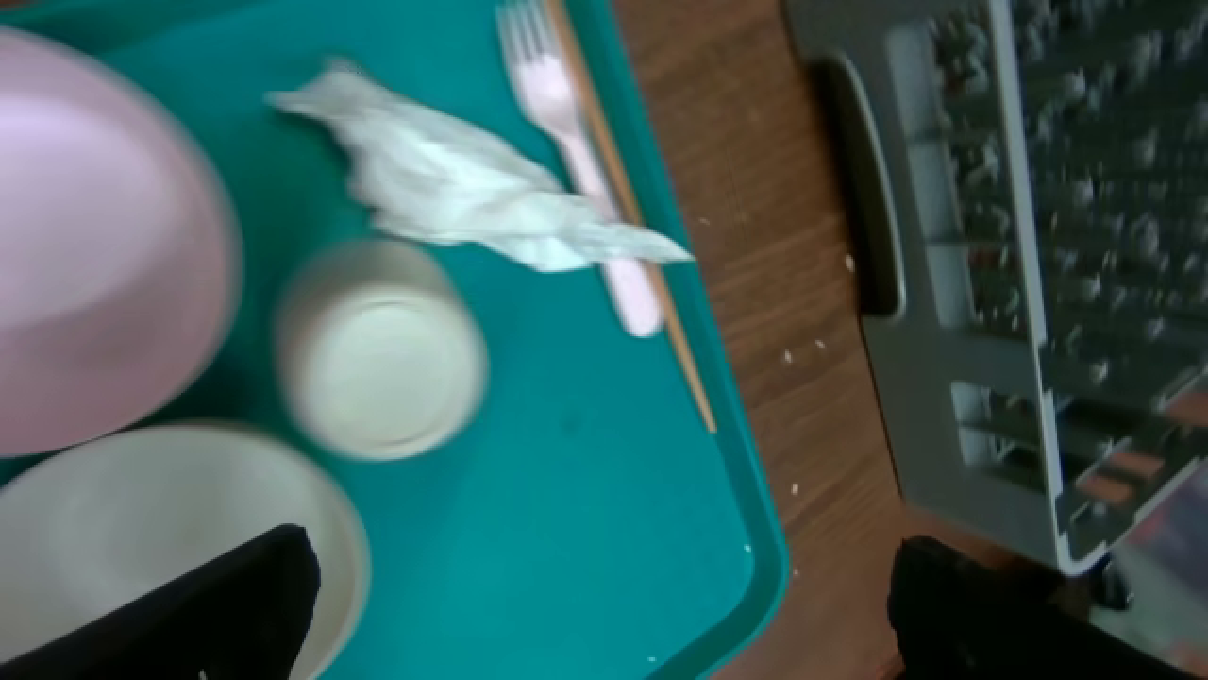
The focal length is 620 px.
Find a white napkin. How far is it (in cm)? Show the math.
Pixel: (455, 189)
Opposite edges: (447, 242), (499, 139)
Span in pixels = sqrt((499 - 447)^2 + (242 - 139)^2) = 115 px
Actual span: about 4.8 cm
Depth = focal length * actual span / span in pixels = 620 * 4.8 / 115 = 25.9 cm
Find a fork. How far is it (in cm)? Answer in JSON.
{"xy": [542, 85], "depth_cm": 26.3}
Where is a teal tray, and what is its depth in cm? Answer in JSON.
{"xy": [580, 556], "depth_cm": 32.8}
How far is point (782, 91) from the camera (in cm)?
32.5
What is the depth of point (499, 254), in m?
0.277
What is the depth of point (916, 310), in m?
0.342
